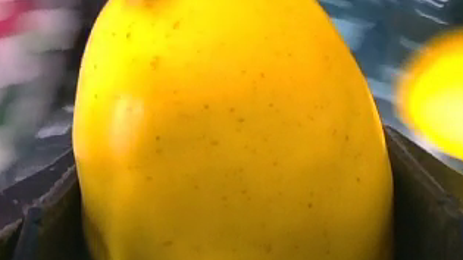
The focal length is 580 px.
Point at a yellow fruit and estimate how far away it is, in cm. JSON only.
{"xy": [231, 152], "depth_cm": 9.0}
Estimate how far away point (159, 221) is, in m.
0.09
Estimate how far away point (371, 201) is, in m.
0.10
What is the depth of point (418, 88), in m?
0.28
